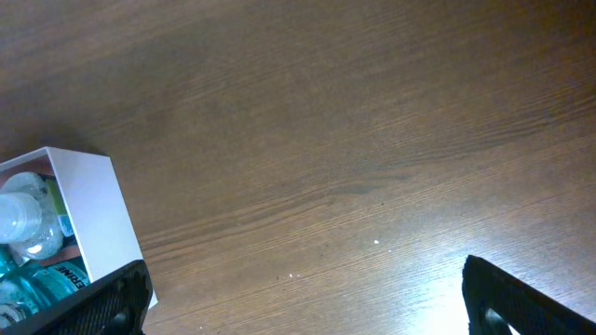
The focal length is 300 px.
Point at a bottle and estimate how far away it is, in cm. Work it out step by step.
Pixel: (32, 232)
Edge pixels: (35, 174), (35, 259)
Span in pixels = 259 - 174 = 85 px
True span ~ 7.6 cm
Distance from the camera = focal length * true span / span in pixels = 300 * 7.6 / 85 = 26.8 cm
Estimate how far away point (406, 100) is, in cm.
36.7
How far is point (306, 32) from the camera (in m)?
0.38
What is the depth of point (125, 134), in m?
0.38
